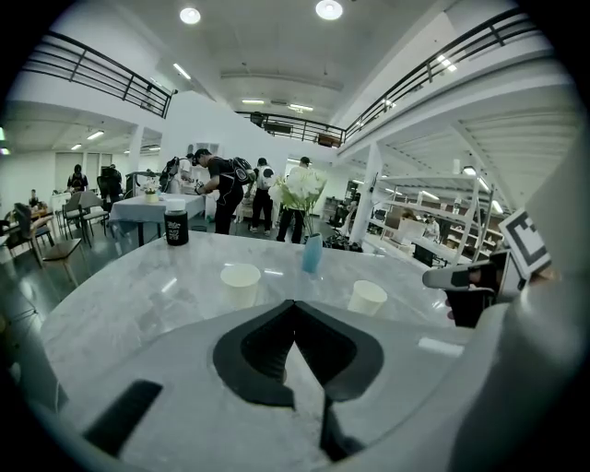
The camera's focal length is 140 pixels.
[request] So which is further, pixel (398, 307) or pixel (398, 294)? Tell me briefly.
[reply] Probably pixel (398, 294).
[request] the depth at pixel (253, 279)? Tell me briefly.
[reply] It's about 0.23 meters away.
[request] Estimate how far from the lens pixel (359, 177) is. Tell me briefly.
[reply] Estimated at 5.28 meters.
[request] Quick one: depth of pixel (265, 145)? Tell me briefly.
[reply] It's about 3.19 meters away.
